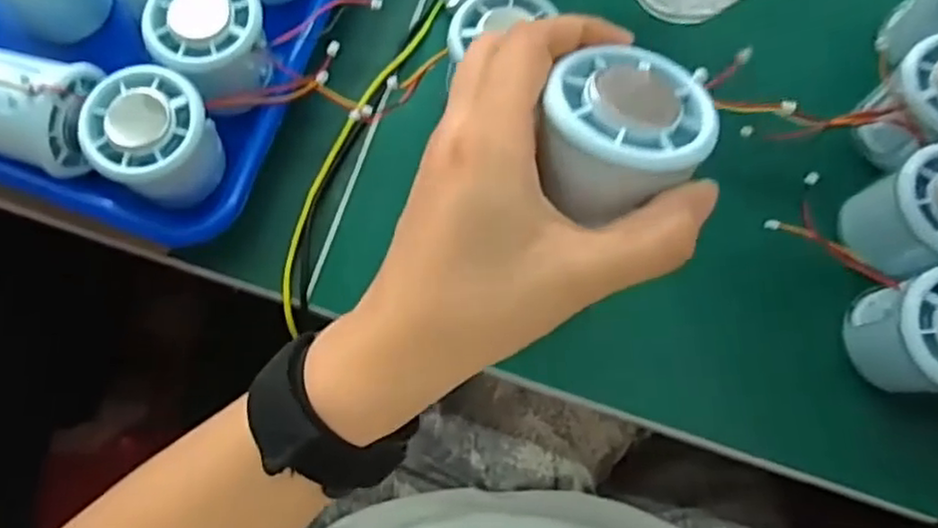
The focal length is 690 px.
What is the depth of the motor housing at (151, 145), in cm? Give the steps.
Edge pixels: (78, 139), (221, 139)
Real size: about 7.1 cm
Size in the image = 221 - 78 = 143 px
Distance from the camera = focal length * real size / size in the image = 690 * 7.1 / 143 = 34.3 cm
